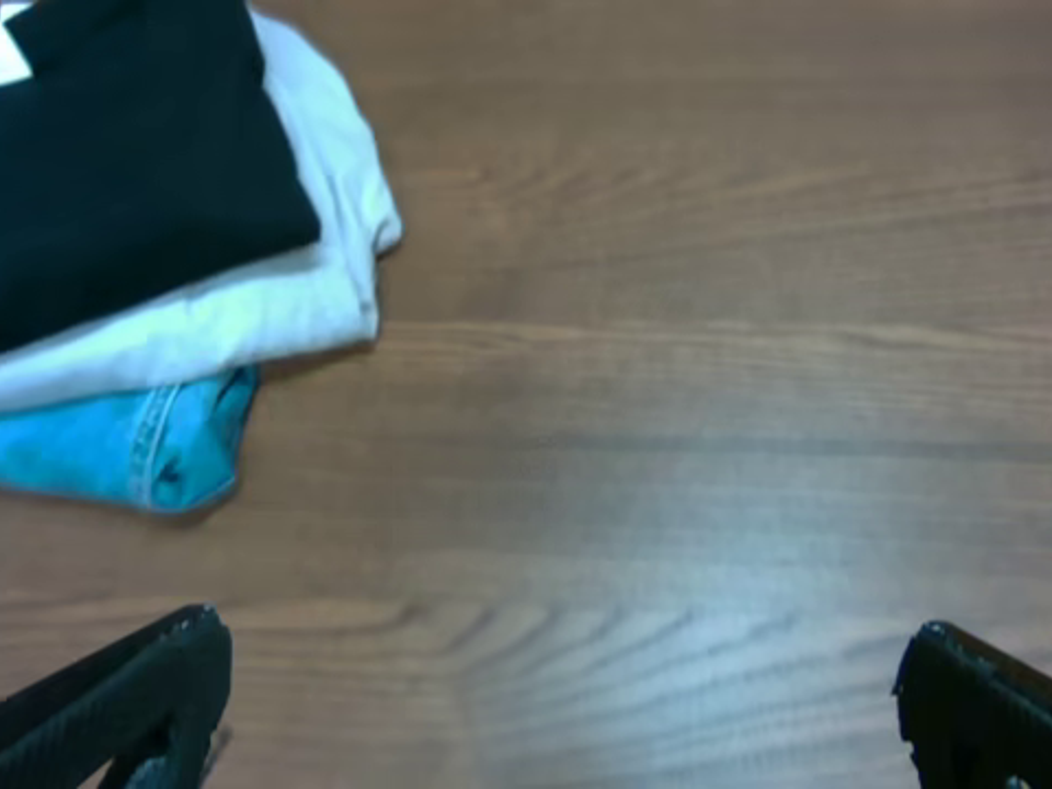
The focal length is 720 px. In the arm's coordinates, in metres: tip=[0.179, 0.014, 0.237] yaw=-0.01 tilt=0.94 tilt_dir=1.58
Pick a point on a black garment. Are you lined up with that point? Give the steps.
Black garment: pixel (77, 187)
Where the gripper would land if it went straight down: (575, 733)
Error right in the image ≈ -0.232 m
Error up in the image ≈ 0.222 m
Image right, in the arm's axes = (cos(yaw), sin(yaw)) = (cos(-0.01), sin(-0.01)) = (1.000, -0.010)
Image up, in the arm's axes = (-sin(yaw), cos(yaw)) = (0.010, 1.000)
Move = error right × image right + error up × image up = -0.232 × (1.000, -0.010) + 0.222 × (0.010, 1.000) = (-0.230, 0.224) m
Target = tip + move = (0.179, 0.014) + (-0.230, 0.224) = (-0.051, 0.238) m
Length of the move = √((-0.230)² + 0.224²) = 0.321 m
Lined up (within 0.02 m)? 0.321 ≥ 0.02, so no
